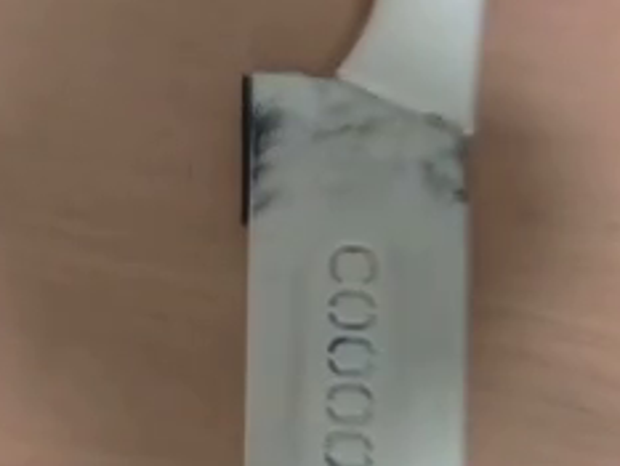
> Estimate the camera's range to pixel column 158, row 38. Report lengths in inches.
Approx. 8.1 inches
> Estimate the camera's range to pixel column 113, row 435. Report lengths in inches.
Approx. 7.2 inches
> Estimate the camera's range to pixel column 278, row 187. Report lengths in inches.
Approx. 7.4 inches
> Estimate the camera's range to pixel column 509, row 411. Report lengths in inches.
Approx. 7.5 inches
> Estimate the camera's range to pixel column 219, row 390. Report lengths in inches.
Approx. 7.3 inches
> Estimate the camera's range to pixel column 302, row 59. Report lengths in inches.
Approx. 8.1 inches
